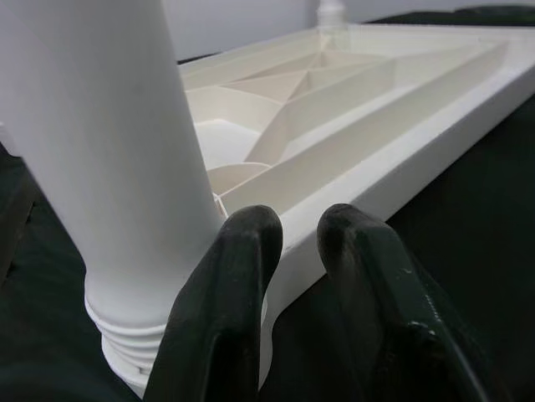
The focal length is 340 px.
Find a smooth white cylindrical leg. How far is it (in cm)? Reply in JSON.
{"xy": [95, 112], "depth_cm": 6.6}
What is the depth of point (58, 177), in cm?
7.3
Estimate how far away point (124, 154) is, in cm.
6.6
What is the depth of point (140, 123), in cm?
6.5
